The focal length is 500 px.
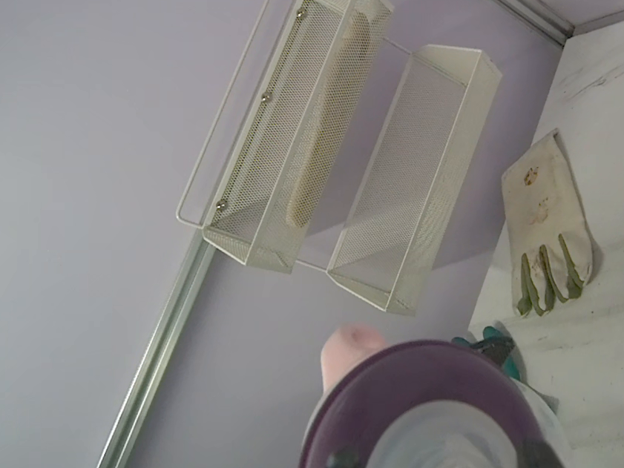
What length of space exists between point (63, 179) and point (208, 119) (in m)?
0.172

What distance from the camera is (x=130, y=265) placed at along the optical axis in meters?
0.694

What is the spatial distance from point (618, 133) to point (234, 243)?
1.589 feet

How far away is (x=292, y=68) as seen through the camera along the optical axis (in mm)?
662

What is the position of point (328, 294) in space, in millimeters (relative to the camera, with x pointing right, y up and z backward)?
(29, -78, -737)

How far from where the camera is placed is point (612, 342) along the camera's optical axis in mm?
477

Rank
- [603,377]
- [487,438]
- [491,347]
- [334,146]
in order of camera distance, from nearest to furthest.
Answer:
[487,438] → [603,377] → [334,146] → [491,347]

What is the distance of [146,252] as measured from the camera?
0.695 metres

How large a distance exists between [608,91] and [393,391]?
2.066 feet

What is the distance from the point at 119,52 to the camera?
659mm

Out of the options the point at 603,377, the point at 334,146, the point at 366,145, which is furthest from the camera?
the point at 366,145

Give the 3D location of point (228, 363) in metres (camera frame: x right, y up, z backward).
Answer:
(-0.100, -0.156, -0.725)

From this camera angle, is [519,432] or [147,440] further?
[147,440]

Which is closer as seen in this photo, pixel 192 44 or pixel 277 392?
pixel 192 44

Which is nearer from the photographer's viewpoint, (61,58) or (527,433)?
(527,433)

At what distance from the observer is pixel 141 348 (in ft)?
2.328

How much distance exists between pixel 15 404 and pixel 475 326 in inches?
22.55

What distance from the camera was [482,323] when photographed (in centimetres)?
70.7

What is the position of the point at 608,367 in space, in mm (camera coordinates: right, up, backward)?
(306, -131, -474)

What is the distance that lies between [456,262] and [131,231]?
449 millimetres

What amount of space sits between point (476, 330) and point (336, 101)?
0.380 metres

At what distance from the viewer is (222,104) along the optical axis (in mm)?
670

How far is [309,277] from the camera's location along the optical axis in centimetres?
72.8
